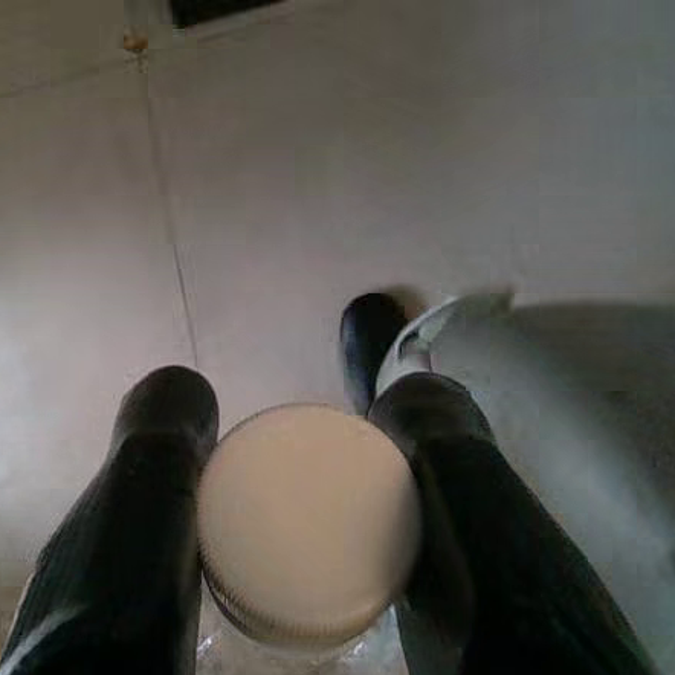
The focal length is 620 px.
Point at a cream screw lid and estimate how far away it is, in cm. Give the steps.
Location: (309, 497)
Opposite edges: (310, 405), (310, 646)
Size in pixels = 646 - 405 = 241 px
True size ≈ 2.9 cm
Depth = focal length × true size / size in pixels = 620 × 2.9 / 241 = 7.5 cm
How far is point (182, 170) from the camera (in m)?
0.63
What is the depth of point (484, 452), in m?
0.08
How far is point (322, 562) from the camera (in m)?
0.07
